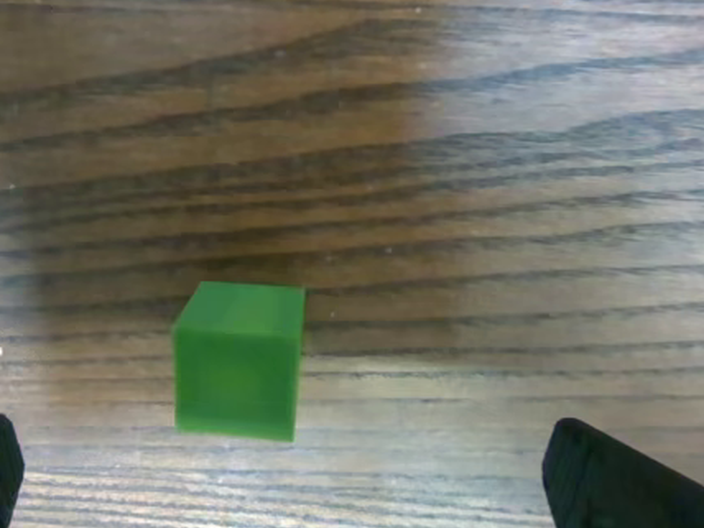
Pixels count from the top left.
- closer to viewer the spot at <362, 372> vs the green cube: The green cube
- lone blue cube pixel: Can't see any lone blue cube
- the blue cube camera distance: Blue cube not visible
